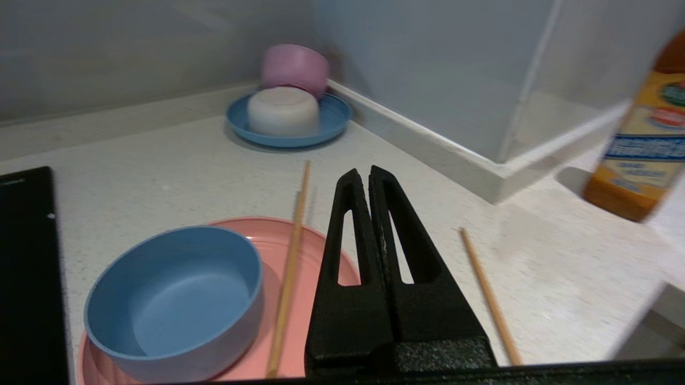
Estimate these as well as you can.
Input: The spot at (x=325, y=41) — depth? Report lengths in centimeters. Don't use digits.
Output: Sixty-three centimetres
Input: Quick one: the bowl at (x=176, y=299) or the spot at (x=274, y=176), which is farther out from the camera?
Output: The spot at (x=274, y=176)
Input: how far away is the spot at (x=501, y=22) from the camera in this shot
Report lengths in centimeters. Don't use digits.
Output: Thirty-five centimetres
